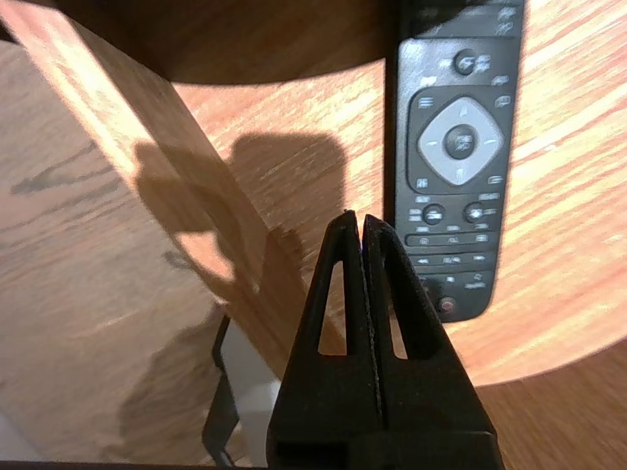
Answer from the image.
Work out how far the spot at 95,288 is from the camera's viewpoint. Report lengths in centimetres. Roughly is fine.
The estimated depth of the spot at 95,288 from the camera is 73 cm.
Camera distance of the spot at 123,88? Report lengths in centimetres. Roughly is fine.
The depth of the spot at 123,88 is 12 cm.
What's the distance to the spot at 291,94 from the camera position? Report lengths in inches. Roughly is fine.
The spot at 291,94 is at a depth of 7 in.
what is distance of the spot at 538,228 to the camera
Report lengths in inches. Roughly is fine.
The spot at 538,228 sits 8 in from the camera.
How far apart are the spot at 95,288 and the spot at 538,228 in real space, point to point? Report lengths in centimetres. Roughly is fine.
In the real scene, the spot at 95,288 and the spot at 538,228 are separated by 72 cm, point to point.
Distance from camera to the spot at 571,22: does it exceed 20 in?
nope
